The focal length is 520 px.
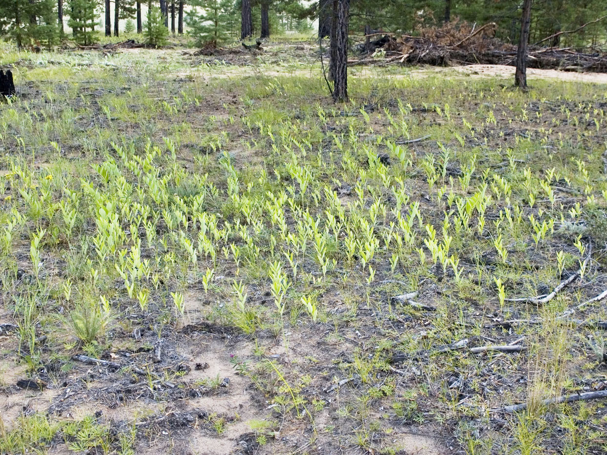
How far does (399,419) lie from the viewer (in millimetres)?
3014

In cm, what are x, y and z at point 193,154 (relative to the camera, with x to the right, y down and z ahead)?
(-182, -121, 864)

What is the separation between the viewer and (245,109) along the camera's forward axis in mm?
11582

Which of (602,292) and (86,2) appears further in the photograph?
(86,2)

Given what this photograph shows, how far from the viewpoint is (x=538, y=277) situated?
4488mm

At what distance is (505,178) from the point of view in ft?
22.5

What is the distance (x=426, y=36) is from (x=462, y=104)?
10.1m

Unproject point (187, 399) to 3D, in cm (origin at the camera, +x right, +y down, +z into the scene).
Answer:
(-72, 107, 323)

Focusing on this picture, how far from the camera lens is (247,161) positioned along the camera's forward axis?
833cm

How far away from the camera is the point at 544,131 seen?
31.2ft

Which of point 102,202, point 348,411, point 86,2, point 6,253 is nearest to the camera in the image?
point 348,411

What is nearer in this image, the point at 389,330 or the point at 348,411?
the point at 348,411

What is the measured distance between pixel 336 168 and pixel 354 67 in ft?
39.8

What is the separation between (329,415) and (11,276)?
325 cm

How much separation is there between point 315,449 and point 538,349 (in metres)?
1.72

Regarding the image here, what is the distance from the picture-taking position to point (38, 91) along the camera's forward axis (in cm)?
1273

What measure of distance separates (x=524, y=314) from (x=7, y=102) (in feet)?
38.2

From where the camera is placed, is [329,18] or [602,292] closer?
[602,292]

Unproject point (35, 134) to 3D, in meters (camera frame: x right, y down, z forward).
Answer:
(-4.82, -1.67, 9.38)

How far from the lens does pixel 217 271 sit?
4.92m

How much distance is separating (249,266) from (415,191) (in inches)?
116

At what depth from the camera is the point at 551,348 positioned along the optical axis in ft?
11.5

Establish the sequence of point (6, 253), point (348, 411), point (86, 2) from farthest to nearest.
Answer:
point (86, 2) → point (6, 253) → point (348, 411)
